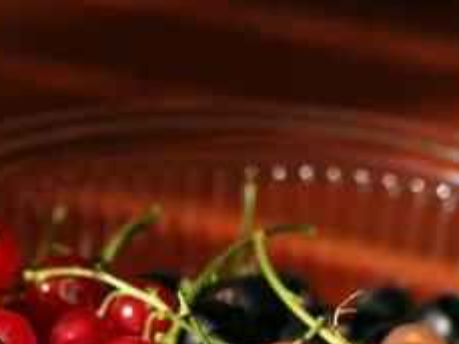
### the camera and the green stem at (239, 249) more than 80 cm apart?
(1) No
(2) Yes
1

### Tell me the distance from the viewpoint to point (433, 259).
(1) 67.6 cm
(2) 40.6 cm
2

### Give me the depth of point (429, 161).
(1) 66.4 cm
(2) 38.6 cm
(3) 114.2 cm
(4) 196.5 cm
2

### From this vantage point, how far off is point (163, 251)?
(1) 40.7 cm
(2) 19.2 cm
1

### The green stem at (239, 249) is how far from point (429, 161)?
(1) 9.7 cm
(2) 5.8 cm
(3) 3.5 cm
(4) 2.1 cm
2

